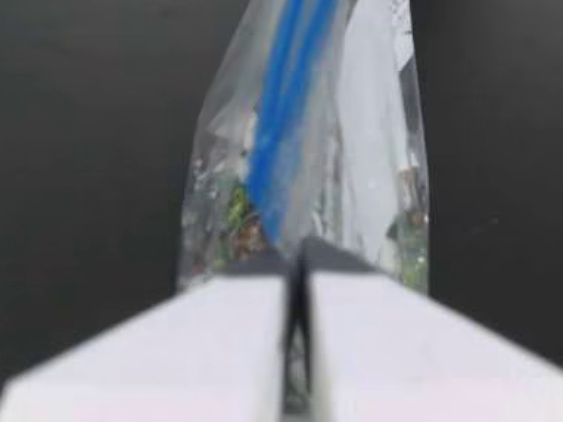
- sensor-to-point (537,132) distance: 377 mm.
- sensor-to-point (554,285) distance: 330 mm.
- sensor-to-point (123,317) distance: 320 mm.
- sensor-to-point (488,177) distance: 362 mm.
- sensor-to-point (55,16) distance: 420 mm.
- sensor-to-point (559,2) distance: 428 mm.
